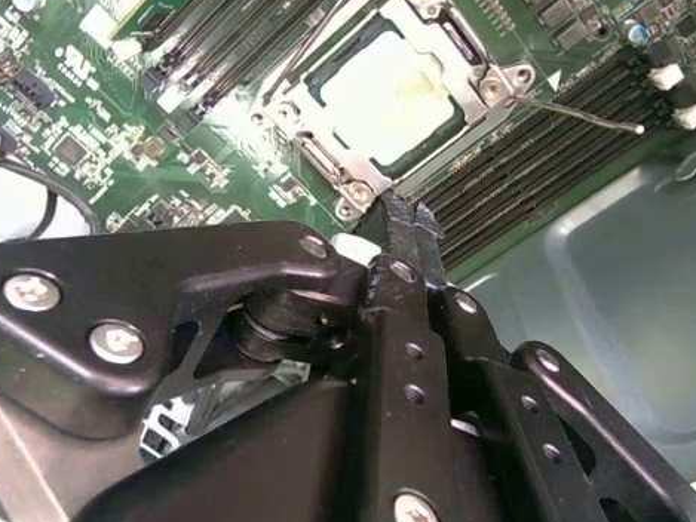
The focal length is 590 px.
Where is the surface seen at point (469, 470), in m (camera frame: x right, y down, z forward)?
(0.017, 0.030, 0.082)

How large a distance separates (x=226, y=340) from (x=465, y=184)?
17.1 cm

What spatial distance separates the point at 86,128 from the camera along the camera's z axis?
0.835 ft

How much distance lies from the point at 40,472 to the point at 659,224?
0.224 m

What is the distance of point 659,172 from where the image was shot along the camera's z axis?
24.2 centimetres

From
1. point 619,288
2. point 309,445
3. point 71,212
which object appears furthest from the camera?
point 71,212

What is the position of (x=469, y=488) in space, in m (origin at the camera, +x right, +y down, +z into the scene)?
(0.017, 0.031, 0.079)

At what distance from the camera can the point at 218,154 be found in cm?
25.7

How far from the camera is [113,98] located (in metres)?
0.247

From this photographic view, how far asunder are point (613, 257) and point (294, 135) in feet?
0.448

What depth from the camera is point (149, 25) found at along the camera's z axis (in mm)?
213

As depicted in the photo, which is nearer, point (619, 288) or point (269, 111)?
point (619, 288)

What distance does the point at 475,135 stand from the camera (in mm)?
245

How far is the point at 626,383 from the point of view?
0.595ft

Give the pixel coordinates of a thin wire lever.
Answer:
[588, 116]

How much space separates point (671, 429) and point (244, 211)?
189 millimetres

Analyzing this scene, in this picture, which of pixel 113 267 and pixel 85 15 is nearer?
pixel 113 267

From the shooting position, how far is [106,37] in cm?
23.5
